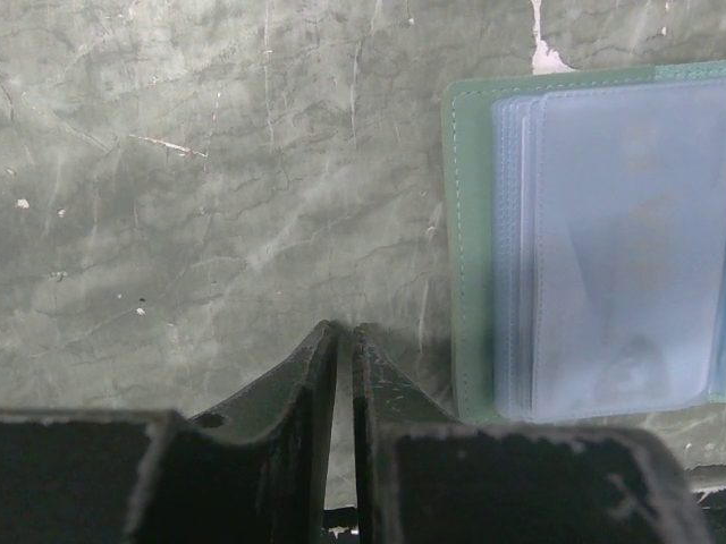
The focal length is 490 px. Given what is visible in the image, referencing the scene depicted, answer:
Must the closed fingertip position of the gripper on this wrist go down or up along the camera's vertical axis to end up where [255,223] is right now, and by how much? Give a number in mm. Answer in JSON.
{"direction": "up", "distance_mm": 32}

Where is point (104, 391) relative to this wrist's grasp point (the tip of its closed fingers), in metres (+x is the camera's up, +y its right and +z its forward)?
(-0.020, -0.078, 0.008)

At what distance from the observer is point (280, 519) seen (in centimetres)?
6.1

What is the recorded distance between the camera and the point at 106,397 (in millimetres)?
158

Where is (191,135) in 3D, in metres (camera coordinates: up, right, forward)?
(0.038, -0.048, 0.136)

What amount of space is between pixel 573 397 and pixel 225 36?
14.0 cm

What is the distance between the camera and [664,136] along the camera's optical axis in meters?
0.123

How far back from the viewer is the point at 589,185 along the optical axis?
126 millimetres

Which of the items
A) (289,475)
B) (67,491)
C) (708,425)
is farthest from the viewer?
(708,425)

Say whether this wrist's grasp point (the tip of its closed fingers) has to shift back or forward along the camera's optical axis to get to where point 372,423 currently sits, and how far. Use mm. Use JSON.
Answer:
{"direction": "back", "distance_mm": 75}

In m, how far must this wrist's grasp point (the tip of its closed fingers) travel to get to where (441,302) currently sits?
0.031

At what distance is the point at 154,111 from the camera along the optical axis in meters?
0.134

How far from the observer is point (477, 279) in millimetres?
144

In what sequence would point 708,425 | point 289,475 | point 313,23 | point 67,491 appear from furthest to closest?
point 708,425 → point 313,23 → point 289,475 → point 67,491

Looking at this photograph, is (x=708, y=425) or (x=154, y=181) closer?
(x=154, y=181)

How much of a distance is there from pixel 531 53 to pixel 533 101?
2.0 cm

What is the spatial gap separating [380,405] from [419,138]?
81mm

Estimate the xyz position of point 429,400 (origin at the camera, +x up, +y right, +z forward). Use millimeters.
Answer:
(-23, 12, 88)

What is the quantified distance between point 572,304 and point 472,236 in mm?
33

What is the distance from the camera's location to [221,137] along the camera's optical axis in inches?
5.37

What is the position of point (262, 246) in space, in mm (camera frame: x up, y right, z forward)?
(8, -30, 145)

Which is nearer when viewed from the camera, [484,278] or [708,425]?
[484,278]

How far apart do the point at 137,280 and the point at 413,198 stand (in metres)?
0.086

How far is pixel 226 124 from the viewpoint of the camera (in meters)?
0.135

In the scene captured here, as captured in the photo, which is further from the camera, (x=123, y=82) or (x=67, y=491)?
(x=123, y=82)

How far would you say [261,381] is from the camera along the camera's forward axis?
3.80 inches
